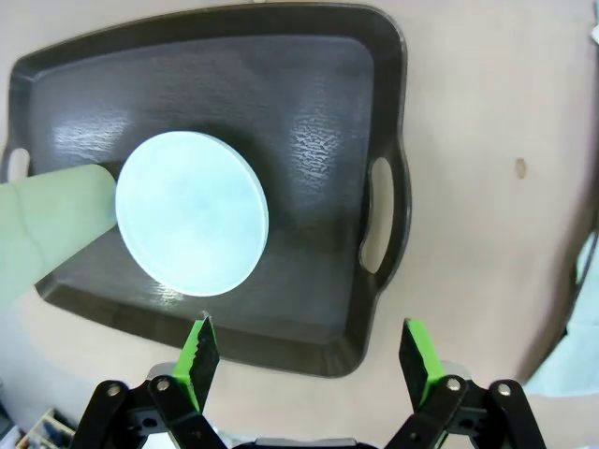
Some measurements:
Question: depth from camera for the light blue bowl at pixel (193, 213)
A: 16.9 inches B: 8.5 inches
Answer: B

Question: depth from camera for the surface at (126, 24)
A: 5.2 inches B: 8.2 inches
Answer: B

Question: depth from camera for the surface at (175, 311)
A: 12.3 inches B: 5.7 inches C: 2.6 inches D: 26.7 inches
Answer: A

